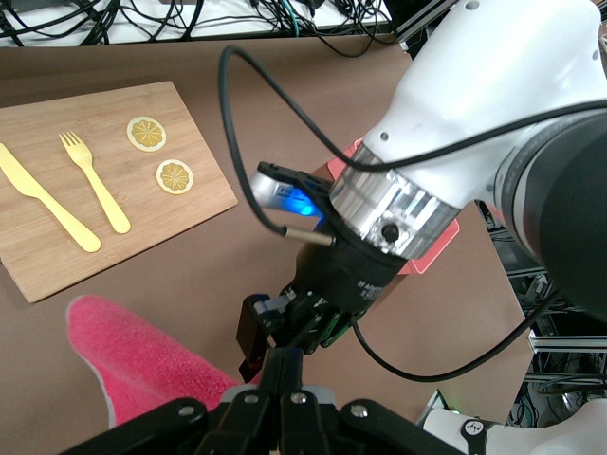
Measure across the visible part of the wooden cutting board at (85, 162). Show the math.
True size ≈ 24.7 cm
Opposite edges: (55, 100), (131, 256)
Apparent size = sqrt((131 - 55)^2 + (256 - 100)^2) = 174 px
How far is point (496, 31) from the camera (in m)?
0.235
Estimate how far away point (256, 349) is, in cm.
32.2
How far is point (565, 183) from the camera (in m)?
0.190
